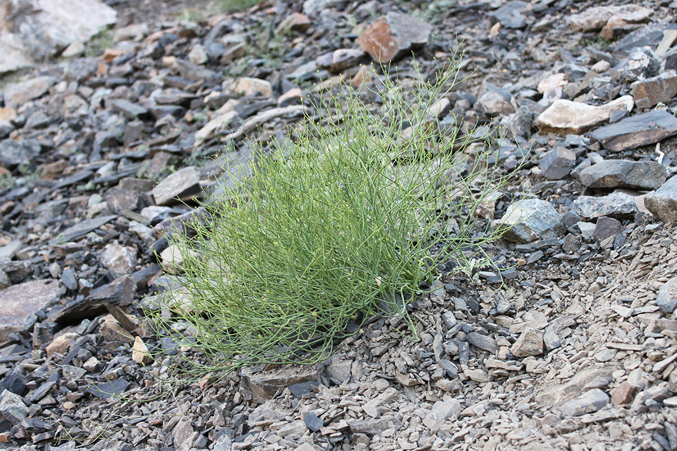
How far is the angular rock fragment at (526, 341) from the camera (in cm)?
225.8
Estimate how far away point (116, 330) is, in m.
3.311
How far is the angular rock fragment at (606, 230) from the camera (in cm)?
268.0
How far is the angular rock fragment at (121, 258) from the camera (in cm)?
396.3
